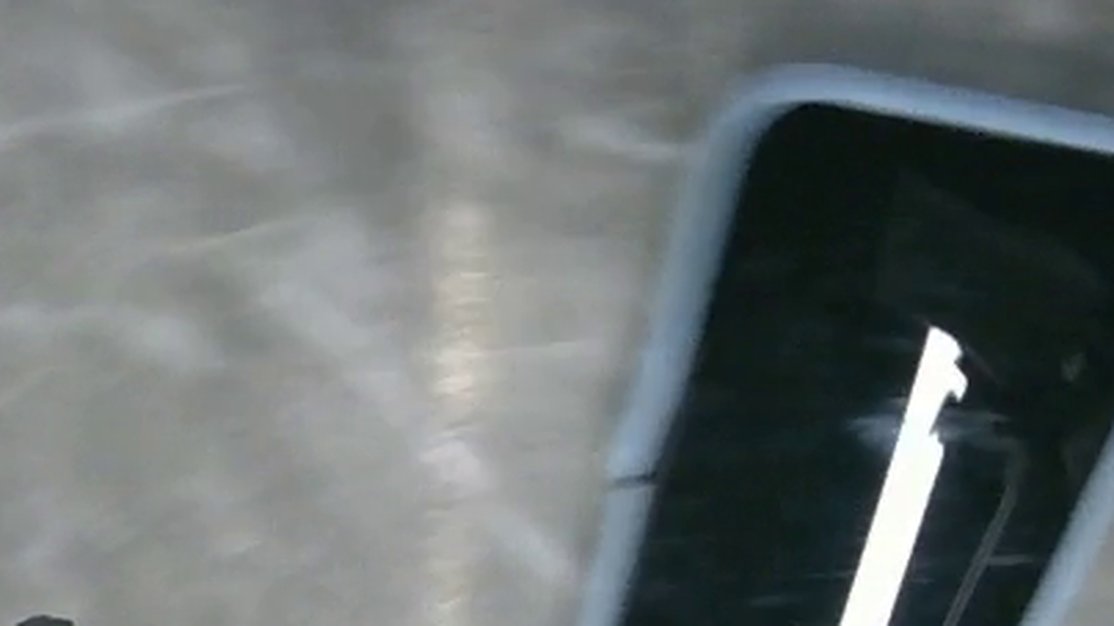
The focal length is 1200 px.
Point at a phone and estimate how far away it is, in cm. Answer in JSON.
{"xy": [958, 255], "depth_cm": 17.3}
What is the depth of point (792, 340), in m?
0.184
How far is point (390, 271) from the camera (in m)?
0.198
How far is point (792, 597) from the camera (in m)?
0.208
